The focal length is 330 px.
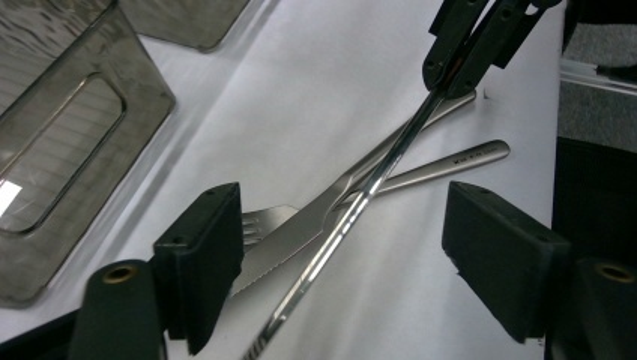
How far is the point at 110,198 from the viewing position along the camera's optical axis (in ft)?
0.64

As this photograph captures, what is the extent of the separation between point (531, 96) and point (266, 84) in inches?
7.03

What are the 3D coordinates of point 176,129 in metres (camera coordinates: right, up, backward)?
(-0.093, 0.033, -0.216)

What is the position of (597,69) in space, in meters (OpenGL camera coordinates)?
(0.851, 0.334, -0.980)

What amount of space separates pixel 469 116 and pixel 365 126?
67 millimetres

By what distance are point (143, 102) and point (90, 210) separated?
0.226 ft

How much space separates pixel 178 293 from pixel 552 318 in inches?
3.03

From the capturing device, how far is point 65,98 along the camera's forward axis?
148 millimetres

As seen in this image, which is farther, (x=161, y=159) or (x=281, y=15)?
(x=281, y=15)

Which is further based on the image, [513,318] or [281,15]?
[281,15]

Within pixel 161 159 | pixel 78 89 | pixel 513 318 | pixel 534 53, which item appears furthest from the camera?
pixel 534 53

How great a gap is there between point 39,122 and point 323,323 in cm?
15.8

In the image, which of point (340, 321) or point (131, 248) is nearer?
point (340, 321)

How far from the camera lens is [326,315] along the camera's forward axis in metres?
0.16

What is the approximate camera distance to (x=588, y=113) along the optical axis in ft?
3.11

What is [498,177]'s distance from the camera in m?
0.19

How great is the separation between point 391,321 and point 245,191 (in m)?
0.11

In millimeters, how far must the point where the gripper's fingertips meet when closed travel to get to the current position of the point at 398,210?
80

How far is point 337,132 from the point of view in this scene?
0.21 m

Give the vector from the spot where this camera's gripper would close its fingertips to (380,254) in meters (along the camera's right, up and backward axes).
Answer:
(0.023, -0.033, -0.060)

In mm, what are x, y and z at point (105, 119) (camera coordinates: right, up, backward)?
(-113, 32, -173)

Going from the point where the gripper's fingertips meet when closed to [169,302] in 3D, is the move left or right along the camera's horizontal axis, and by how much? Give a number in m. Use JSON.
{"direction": "left", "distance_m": 0.042}

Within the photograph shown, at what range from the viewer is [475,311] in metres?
0.16

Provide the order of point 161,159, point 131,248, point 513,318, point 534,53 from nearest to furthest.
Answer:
point 513,318 → point 131,248 → point 161,159 → point 534,53

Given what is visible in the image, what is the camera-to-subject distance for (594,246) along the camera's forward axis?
0.767ft

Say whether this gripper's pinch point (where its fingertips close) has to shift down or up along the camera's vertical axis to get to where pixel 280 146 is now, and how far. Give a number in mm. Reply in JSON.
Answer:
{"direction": "up", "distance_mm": 28}

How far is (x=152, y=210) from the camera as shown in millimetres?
190
